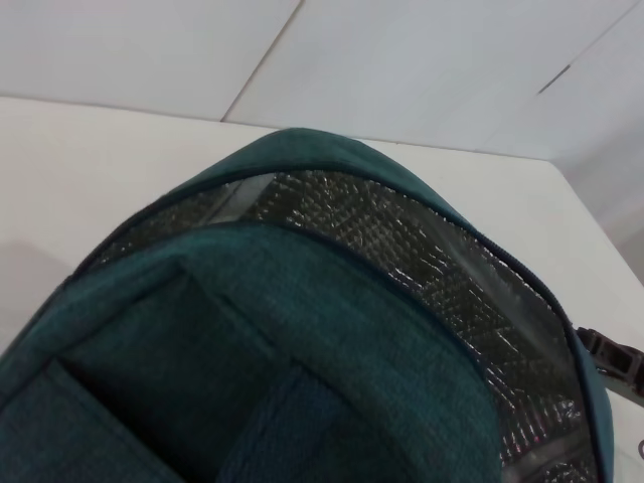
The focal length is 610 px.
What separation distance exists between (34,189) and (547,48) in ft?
1.591

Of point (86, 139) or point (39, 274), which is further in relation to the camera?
point (86, 139)

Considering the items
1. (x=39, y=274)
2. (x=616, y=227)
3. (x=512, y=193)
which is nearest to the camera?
(x=39, y=274)

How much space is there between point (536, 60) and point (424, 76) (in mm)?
135

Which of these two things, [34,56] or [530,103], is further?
[530,103]

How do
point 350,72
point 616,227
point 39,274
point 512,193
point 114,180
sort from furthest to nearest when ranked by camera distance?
point 616,227 → point 512,193 → point 350,72 → point 114,180 → point 39,274

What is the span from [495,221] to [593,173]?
39.1 centimetres

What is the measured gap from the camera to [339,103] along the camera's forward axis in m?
0.550

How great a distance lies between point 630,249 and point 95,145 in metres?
1.453

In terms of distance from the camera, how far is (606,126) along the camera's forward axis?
0.841 metres

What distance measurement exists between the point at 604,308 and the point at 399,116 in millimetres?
354

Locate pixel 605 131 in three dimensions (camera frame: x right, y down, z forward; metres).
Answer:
(0.400, -0.156, 0.854)

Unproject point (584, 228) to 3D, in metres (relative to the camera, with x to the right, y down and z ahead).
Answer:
(0.365, -0.021, 0.840)

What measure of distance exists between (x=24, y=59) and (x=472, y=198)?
0.485 m

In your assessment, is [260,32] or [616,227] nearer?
[260,32]

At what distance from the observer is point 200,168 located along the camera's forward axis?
46.7 cm

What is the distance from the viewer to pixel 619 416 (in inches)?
24.42

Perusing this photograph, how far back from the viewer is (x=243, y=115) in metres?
0.512

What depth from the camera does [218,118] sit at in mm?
505

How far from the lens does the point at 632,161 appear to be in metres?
1.020

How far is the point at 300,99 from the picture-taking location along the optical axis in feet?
1.713

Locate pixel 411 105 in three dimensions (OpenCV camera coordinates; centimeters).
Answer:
(9.3, -13.6, 60.0)

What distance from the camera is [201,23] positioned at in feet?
1.338
